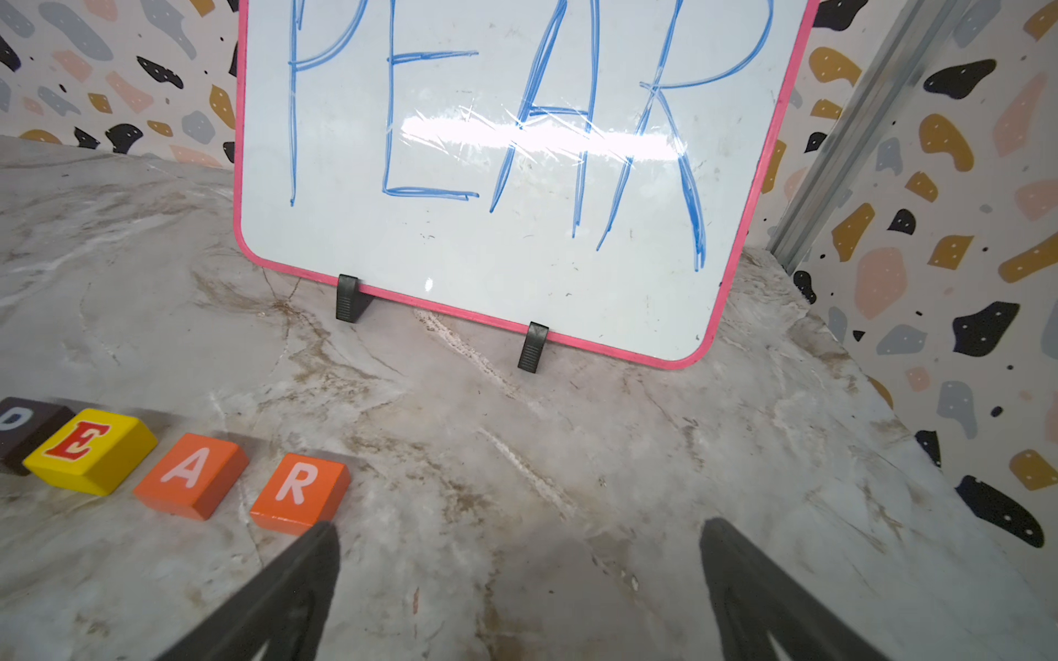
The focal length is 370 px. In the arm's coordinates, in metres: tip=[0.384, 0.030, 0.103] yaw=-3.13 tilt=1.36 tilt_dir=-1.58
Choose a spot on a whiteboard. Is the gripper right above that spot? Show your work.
Whiteboard: at (505, 159)
Going straight down, the gripper lands at: (501, 645)
Offset right in the picture: about -0.016 m
Offset up in the picture: about 0.209 m
Picture right, in the arm's axes = (cos(yaw), sin(yaw)) = (cos(-3.13), sin(-3.13)) = (-1.000, -0.012)
Picture up, in the arm's axes = (-sin(yaw), cos(yaw)) = (0.012, -1.000)
Move = offset right * picture right + offset up * picture up = -0.016 * (-1.000, -0.012) + 0.209 * (0.012, -1.000) = (0.019, -0.209) m
Goal = tip + move = (0.384, 0.030) + (0.019, -0.209) = (0.403, -0.179) m
Distance to move = sqrt(0.019^2 + (-0.209)^2) = 0.210 m
Lined up (within 0.02 m)? 0.210 >= 0.02, so no
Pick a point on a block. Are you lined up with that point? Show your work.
Block: at (189, 483)
Going straight down, the gripper lands at: (501, 645)
Offset right in the picture: about -0.147 m
Offset up in the picture: about 0.047 m
Picture right, in the arm's axes = (cos(yaw), sin(yaw)) = (cos(-3.13), sin(-3.13)) = (-1.000, -0.012)
Picture up, in the arm's axes = (-sin(yaw), cos(yaw)) = (0.012, -1.000)
Move = offset right * picture right + offset up * picture up = -0.147 * (-1.000, -0.012) + 0.047 * (0.012, -1.000) = (0.148, -0.045) m
Goal = tip + move = (0.384, 0.030) + (0.148, -0.045) = (0.532, -0.015) m
Distance to move = sqrt(0.148^2 + (-0.045)^2) = 0.155 m
Lined up (within 0.02 m)? 0.155 >= 0.02, so no
